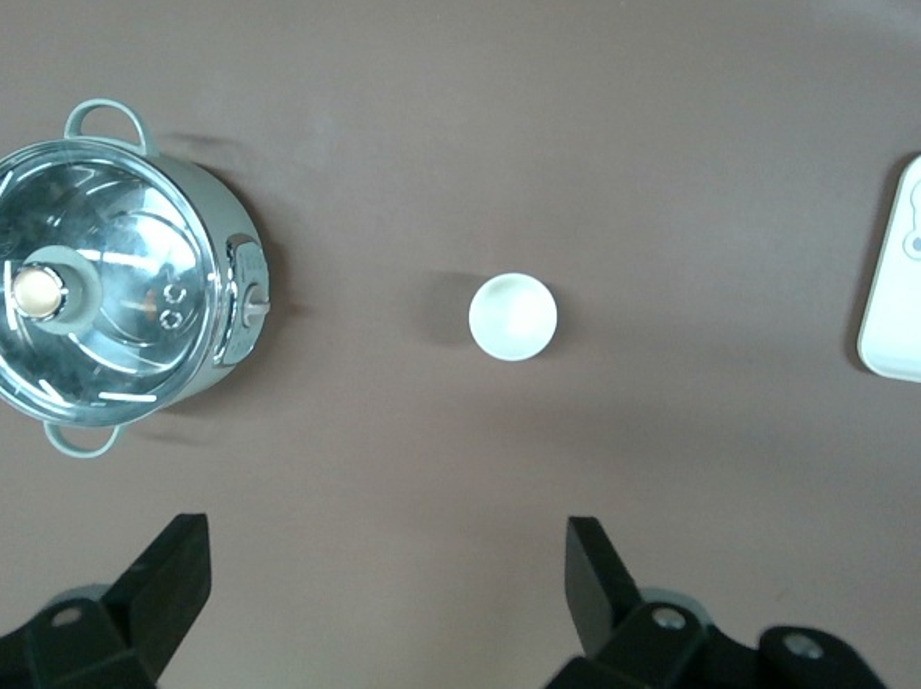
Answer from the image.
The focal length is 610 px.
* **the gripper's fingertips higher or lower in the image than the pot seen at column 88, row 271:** lower
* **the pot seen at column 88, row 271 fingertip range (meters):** 0.409
